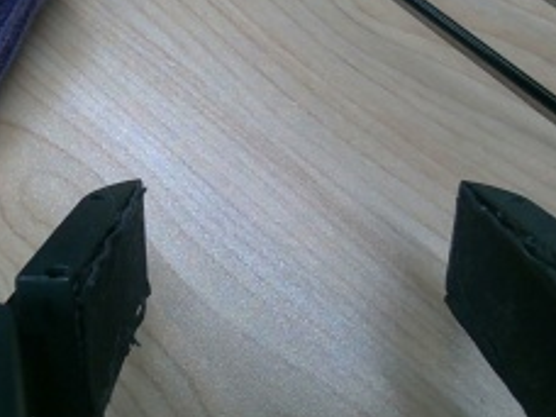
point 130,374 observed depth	10.8 cm
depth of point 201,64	13.6 cm
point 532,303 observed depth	7.4 cm
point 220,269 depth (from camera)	11.7 cm
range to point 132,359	10.9 cm
